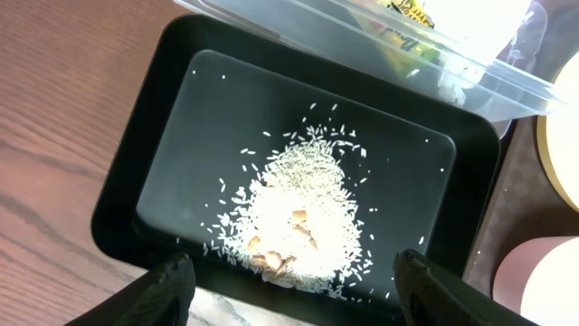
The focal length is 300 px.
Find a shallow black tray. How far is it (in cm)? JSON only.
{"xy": [435, 211], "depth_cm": 25.7}
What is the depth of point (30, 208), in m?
0.240
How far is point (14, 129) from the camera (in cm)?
24.2
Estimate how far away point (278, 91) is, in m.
0.253
